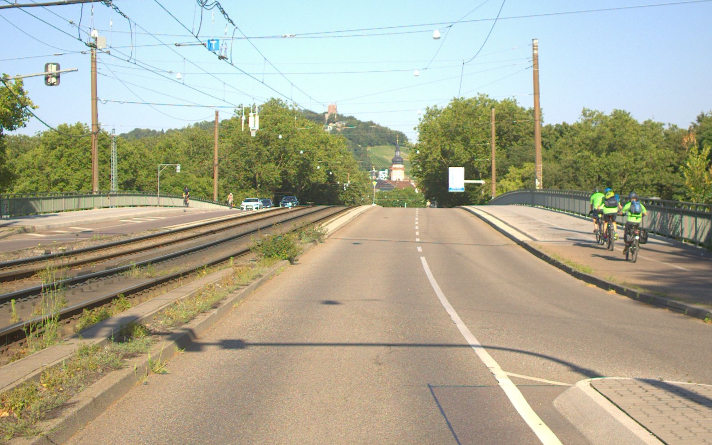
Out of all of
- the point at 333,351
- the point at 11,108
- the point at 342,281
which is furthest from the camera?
the point at 11,108

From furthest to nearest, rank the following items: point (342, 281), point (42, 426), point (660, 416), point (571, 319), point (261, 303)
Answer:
1. point (342, 281)
2. point (261, 303)
3. point (571, 319)
4. point (660, 416)
5. point (42, 426)

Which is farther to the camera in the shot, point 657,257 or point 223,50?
point 223,50

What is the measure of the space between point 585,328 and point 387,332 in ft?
8.47

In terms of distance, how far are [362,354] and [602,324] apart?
4.86 m

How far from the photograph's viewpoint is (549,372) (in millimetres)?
13130

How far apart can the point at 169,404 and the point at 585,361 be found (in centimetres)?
485

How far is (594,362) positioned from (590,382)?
5.09 feet

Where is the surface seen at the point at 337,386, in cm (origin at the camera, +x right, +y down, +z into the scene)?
(-16, 140, 1200)

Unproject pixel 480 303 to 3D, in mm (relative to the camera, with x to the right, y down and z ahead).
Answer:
(1975, 1277, 22096)

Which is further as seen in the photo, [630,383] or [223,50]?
[223,50]

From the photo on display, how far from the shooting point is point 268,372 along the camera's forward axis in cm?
1305

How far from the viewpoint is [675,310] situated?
2045cm

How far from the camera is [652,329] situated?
57.8ft

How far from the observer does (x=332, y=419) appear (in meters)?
10.2

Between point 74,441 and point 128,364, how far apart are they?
3.18 m

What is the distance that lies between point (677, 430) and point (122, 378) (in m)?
4.71

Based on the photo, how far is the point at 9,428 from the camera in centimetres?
849

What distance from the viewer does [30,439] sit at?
8182 millimetres

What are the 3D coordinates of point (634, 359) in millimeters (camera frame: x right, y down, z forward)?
(2837, 1388, 14236)

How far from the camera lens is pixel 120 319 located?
1602 cm

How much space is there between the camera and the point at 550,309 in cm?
2083

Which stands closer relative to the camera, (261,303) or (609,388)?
(609,388)
